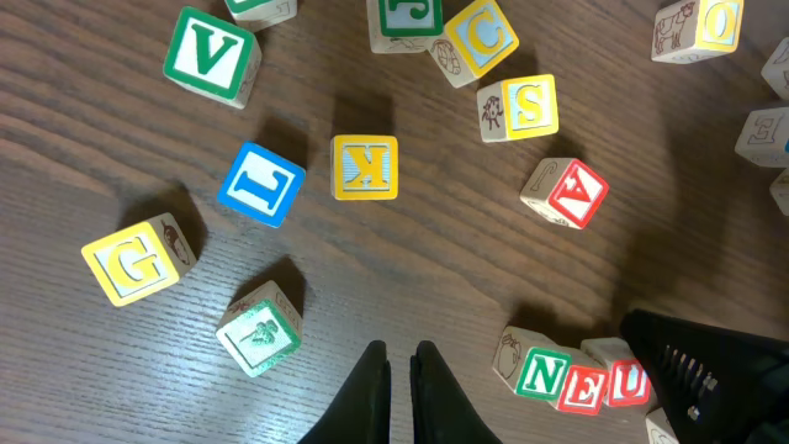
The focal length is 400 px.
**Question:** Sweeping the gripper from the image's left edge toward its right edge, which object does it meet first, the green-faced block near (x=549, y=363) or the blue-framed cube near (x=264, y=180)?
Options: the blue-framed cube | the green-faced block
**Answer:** the blue-framed cube

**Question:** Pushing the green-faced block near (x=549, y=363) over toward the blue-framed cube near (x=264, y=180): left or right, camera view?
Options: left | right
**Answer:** left

